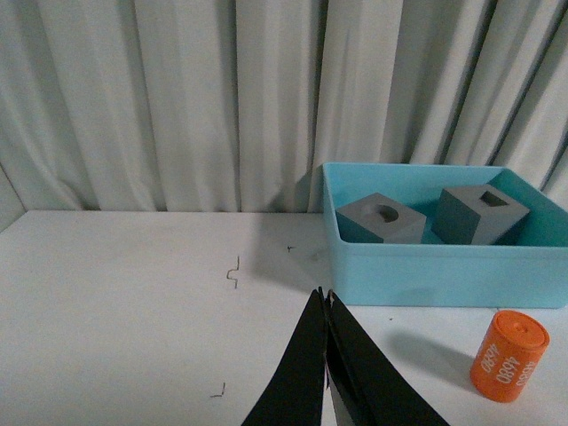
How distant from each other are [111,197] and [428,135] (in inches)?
21.63

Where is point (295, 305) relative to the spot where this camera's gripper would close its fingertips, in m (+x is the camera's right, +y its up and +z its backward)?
(0.007, -0.091, -0.355)

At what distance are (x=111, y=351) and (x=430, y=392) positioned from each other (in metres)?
0.34

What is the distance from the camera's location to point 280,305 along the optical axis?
457mm

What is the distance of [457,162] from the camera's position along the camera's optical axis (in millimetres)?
602

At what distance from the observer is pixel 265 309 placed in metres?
0.45

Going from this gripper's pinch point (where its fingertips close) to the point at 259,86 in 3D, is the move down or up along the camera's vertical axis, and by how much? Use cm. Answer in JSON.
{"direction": "up", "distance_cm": 21.0}

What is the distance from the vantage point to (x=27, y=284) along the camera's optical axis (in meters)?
0.48

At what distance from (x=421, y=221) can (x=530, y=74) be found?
288mm

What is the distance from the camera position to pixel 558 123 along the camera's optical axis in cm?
55.1

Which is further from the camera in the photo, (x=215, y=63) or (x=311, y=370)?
(x=215, y=63)

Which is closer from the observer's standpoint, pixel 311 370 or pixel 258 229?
pixel 311 370

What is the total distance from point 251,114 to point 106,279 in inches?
12.44

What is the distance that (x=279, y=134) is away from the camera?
0.56 m

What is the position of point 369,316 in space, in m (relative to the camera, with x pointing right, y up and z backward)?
(0.108, -0.123, -0.445)

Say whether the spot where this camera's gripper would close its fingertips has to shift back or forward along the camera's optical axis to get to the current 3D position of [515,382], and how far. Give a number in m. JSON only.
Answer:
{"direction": "forward", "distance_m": 0.227}

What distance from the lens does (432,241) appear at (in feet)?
1.88

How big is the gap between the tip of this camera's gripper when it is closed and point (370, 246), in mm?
307

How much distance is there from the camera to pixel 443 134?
58.5 centimetres

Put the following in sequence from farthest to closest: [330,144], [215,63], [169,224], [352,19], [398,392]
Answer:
[169,224], [330,144], [215,63], [352,19], [398,392]

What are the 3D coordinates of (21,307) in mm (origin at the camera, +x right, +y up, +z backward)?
(-335, -114, -449)

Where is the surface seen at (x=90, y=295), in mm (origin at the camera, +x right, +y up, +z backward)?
(-257, -102, -468)

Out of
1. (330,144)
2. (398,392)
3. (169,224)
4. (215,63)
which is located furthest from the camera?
(169,224)

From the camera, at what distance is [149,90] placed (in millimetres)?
511

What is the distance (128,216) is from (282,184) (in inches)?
11.08

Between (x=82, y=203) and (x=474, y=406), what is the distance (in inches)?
26.24
